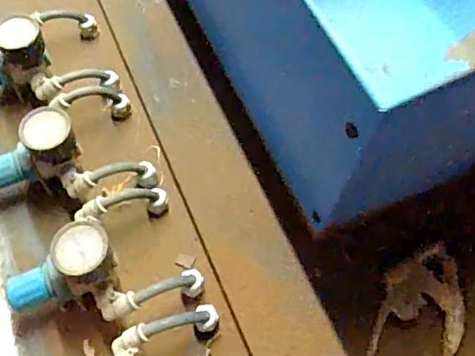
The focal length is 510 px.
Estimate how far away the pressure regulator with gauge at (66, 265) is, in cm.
39.7
